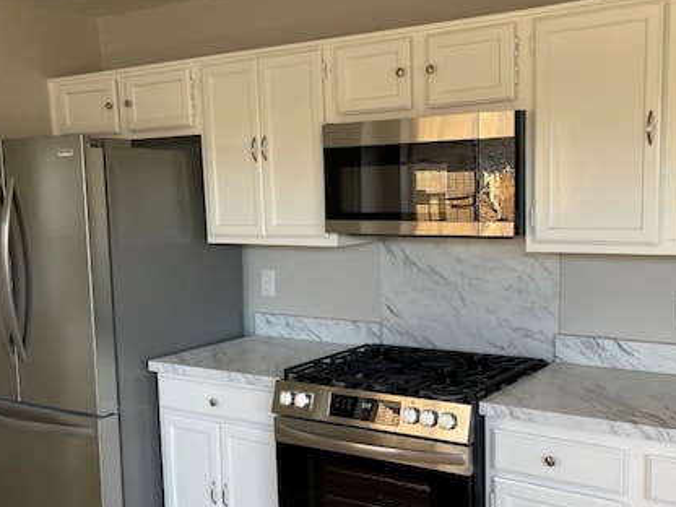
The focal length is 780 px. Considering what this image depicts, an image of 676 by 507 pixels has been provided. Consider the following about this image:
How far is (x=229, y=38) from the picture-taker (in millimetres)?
3752

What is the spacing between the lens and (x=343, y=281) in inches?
137

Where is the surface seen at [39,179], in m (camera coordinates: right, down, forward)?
(-1.17, -0.29, 3.16)

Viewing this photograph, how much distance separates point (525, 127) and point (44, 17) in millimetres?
2583

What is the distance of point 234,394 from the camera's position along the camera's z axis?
3.01 m

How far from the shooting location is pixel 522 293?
9.69 feet

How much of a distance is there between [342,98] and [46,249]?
1320 mm

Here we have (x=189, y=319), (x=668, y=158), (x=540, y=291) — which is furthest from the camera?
(x=189, y=319)

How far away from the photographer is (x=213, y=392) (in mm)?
3074

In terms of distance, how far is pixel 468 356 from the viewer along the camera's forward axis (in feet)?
9.73

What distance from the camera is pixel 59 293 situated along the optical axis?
3139 millimetres

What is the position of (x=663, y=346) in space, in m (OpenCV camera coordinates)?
(1.14, 0.33, 2.66)

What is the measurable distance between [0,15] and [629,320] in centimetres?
311

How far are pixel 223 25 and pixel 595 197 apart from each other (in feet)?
6.81

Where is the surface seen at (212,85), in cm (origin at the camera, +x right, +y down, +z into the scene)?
(-52, -70, 332)

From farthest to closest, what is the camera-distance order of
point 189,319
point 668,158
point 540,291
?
point 189,319
point 540,291
point 668,158

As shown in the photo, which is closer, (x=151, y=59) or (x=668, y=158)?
(x=668, y=158)

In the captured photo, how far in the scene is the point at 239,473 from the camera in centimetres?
304

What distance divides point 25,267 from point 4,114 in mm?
929

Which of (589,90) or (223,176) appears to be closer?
(589,90)

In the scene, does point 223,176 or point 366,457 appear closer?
point 366,457

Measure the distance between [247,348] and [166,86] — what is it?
119 centimetres

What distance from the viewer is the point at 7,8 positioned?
3801 mm
